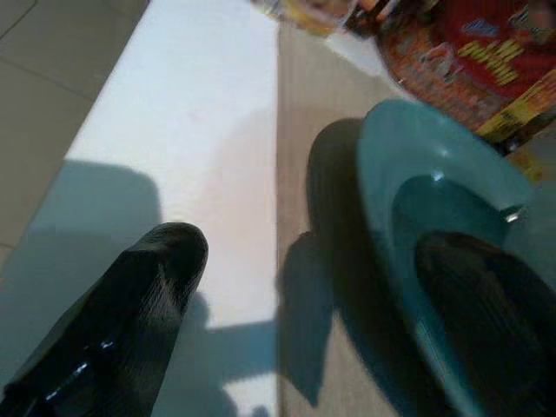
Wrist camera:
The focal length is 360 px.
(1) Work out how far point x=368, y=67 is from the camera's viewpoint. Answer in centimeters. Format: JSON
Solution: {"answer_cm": 32.3}
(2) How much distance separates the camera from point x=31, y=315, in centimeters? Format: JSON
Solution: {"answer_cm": 8.6}
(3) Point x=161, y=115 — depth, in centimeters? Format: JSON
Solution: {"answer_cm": 14.5}
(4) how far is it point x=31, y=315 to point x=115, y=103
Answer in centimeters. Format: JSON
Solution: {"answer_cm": 8.3}
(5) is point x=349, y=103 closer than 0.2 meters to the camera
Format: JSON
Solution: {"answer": false}
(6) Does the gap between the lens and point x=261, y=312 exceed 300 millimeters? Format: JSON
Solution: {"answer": false}
